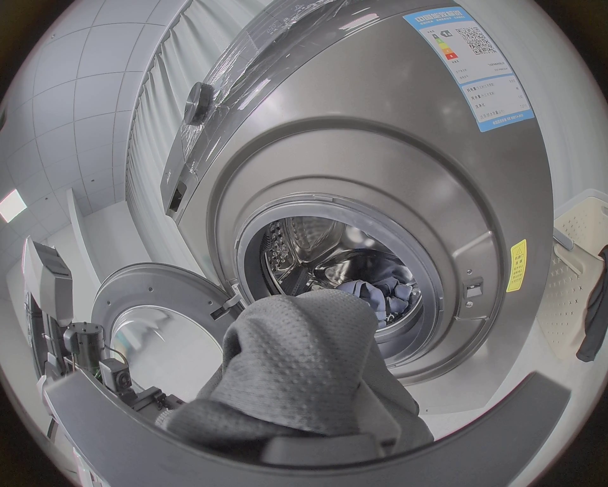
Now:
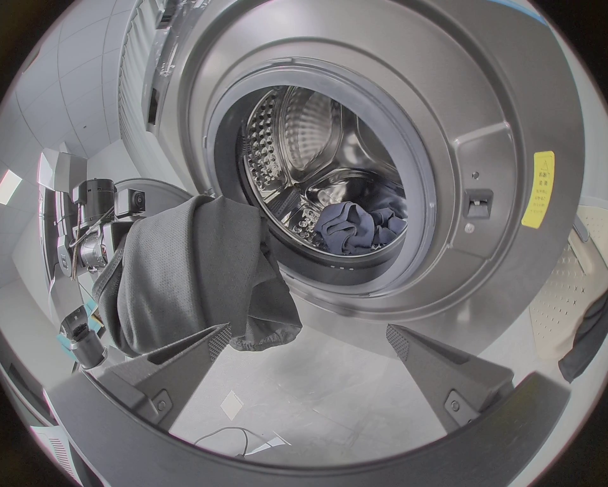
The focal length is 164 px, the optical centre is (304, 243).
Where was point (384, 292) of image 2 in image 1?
[410, 360]
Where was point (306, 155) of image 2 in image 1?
[312, 239]
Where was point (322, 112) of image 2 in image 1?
hidden
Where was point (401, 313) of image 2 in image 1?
[425, 373]
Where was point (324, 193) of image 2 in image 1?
[330, 270]
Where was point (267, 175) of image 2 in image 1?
[278, 258]
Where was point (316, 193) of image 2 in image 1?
[323, 271]
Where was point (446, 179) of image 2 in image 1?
[448, 277]
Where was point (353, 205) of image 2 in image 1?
[364, 284]
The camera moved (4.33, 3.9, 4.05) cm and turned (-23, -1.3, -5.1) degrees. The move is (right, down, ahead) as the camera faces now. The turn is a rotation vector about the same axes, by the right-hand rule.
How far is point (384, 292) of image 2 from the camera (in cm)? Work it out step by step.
Same point in image 1: (410, 360)
Lens distortion: too large to triangulate
Depth ≈ 20.5 cm
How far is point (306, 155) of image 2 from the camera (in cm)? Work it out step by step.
Same point in image 1: (312, 239)
Lens distortion: too large to triangulate
Depth ≈ 45.6 cm
